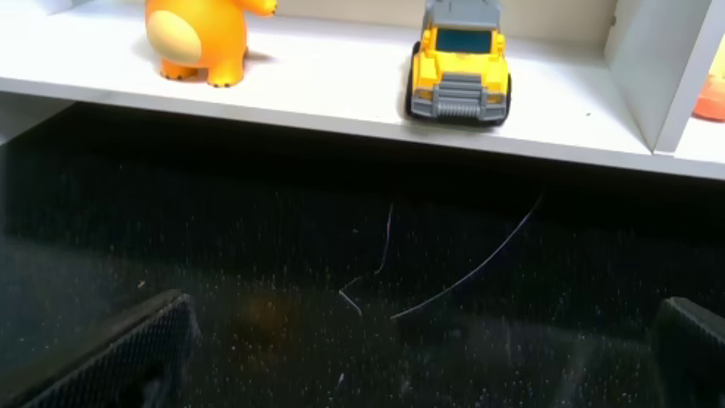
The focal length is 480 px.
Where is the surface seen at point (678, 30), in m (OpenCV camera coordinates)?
(0.184, -0.101, 0.258)

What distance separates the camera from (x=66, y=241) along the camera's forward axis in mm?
355

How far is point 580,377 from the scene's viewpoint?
25.9cm

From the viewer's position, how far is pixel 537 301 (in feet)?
0.996

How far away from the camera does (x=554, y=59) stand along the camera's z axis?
1.284 feet

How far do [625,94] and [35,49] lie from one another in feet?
1.518

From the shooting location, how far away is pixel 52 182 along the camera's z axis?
414 millimetres

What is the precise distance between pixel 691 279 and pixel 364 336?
0.230m

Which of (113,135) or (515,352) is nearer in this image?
(515,352)

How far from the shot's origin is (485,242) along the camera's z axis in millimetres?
348

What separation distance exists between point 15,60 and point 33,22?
0.341 feet

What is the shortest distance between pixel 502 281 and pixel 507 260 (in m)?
0.021

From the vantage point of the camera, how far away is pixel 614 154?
27.6 cm

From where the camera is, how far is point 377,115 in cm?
30.5

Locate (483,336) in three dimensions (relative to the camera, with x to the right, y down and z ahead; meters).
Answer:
(0.073, 0.079, 0.282)

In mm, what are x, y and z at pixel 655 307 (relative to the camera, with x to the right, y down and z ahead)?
(190, 67, 297)

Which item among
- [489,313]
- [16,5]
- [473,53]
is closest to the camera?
[473,53]

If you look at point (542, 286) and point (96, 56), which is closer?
point (542, 286)

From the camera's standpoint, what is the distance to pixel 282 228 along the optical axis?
365mm

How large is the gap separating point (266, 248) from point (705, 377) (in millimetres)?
297

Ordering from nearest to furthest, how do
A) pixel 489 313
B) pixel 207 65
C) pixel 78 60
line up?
1. pixel 489 313
2. pixel 207 65
3. pixel 78 60

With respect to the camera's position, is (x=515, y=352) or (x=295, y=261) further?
(x=295, y=261)

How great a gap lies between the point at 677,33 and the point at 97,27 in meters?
0.468
